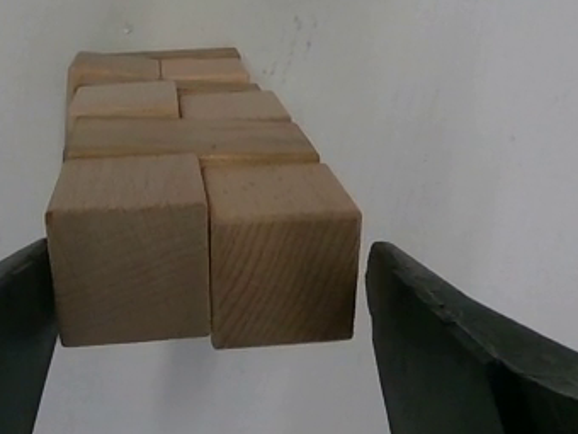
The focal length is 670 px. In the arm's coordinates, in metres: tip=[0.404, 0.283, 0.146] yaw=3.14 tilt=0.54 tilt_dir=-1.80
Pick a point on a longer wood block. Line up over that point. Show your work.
Longer wood block: pixel (218, 142)
Spot straight below the gripper: (214, 254)
Offset right in the image ≈ 0.003 m
Offset up in the image ≈ 0.022 m
Image right, in the arm's axes = (cos(yaw), sin(yaw)) = (cos(3.14), sin(3.14)) = (-1.000, 0.002)
Image up, in the arm's axes = (-sin(yaw), cos(yaw)) = (-0.002, -1.000)
Move = offset right × image right + offset up × image up = 0.003 × (-1.000, 0.002) + 0.022 × (-0.002, -1.000) = (-0.003, -0.022) m
Goal = tip + move = (0.404, 0.283) + (-0.003, -0.022) = (0.401, 0.261) m
Length of the move = √((-0.003)² + (-0.022)²) = 0.022 m
Lined up already (within 0.02 m)? 0.022 ≥ 0.02, so no
